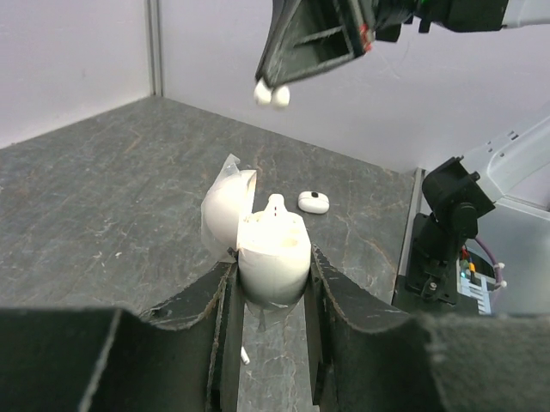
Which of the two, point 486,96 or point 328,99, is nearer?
point 486,96

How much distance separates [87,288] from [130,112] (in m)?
0.529

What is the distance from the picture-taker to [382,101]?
736mm

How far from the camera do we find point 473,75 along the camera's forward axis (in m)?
0.652

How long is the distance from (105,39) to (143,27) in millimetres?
125

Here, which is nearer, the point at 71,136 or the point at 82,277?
the point at 82,277

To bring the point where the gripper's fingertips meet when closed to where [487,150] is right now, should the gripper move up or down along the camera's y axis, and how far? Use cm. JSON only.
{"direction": "up", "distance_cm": 9.2}

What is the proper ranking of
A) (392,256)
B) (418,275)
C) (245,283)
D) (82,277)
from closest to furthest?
(245,283) → (82,277) → (418,275) → (392,256)

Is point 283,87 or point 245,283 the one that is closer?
point 245,283

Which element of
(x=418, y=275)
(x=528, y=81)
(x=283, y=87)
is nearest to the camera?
(x=283, y=87)

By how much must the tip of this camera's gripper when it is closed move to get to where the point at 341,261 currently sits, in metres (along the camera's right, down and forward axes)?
(0.092, 0.061, 0.347)

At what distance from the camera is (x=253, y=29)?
2.513 ft

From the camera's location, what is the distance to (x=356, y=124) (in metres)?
0.782

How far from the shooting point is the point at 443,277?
0.480m

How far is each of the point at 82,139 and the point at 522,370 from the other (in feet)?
2.532

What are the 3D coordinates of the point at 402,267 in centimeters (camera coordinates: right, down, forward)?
(18.4, 9.0, 50.3)

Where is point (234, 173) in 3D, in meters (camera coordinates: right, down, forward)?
(-0.018, -0.013, 0.134)

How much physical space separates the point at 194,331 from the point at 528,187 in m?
0.845

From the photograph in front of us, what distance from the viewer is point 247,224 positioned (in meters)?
0.116

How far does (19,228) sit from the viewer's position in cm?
45.0

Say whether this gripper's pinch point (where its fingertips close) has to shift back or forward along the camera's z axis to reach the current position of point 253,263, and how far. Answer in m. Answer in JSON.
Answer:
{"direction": "back", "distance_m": 0.046}

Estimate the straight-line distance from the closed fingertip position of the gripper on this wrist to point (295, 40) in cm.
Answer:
17.7

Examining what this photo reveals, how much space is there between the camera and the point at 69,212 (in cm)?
49.1

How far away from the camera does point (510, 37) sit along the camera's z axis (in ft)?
1.978

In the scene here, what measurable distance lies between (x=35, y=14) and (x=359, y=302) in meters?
0.788

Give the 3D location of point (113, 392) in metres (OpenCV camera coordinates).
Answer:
(-0.017, 0.019, 0.034)
